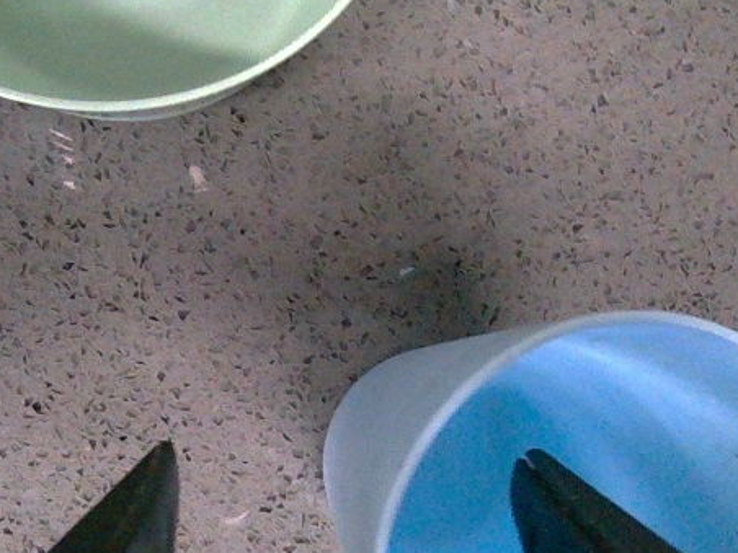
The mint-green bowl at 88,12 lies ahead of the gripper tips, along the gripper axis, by 9.6 centimetres.
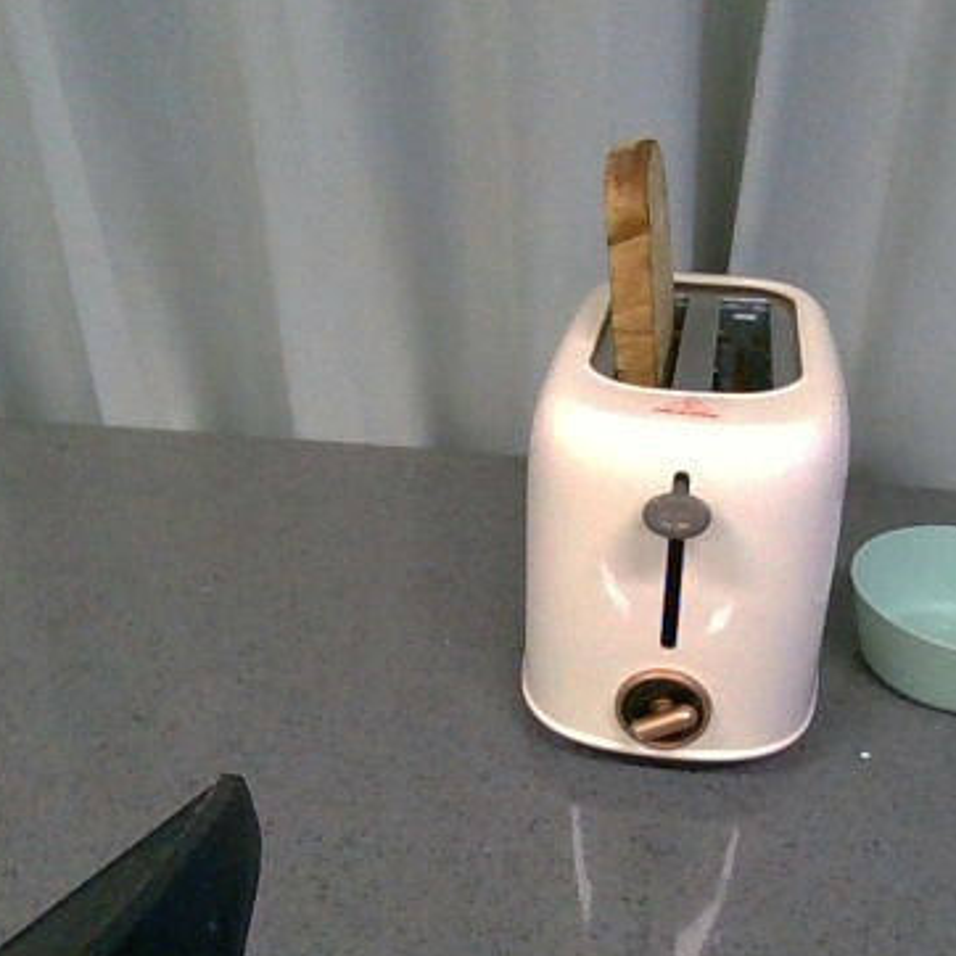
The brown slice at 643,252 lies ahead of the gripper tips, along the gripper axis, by 35.3 centimetres.
